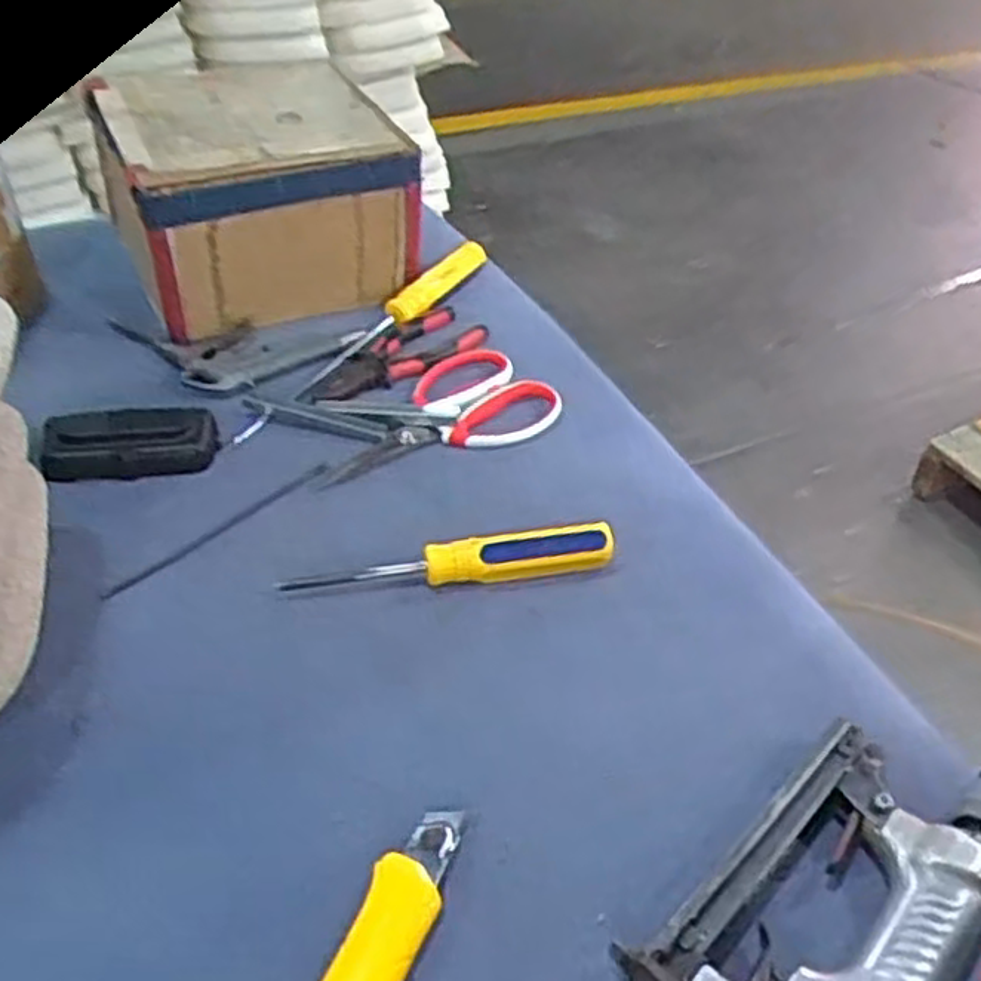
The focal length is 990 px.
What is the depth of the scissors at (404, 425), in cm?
69.3
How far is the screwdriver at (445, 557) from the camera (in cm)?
58.0
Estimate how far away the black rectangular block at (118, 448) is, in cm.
64.8
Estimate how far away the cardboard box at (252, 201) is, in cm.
80.4
